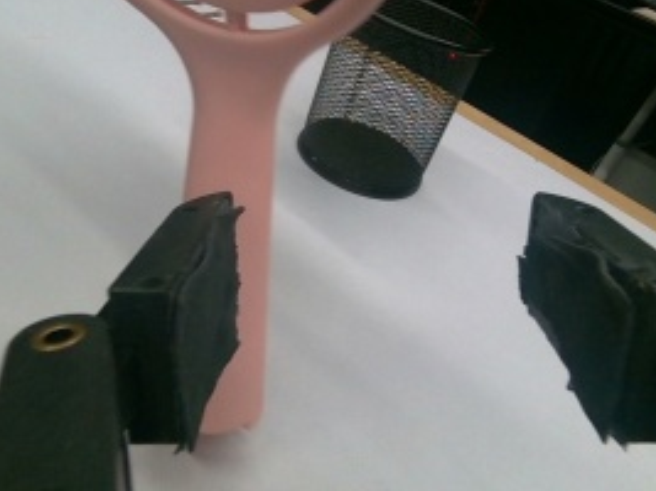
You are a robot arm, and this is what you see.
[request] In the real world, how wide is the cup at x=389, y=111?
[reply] 76 millimeters.
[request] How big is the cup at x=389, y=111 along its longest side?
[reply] 130 millimeters.
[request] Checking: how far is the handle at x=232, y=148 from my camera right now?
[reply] 145 millimeters.
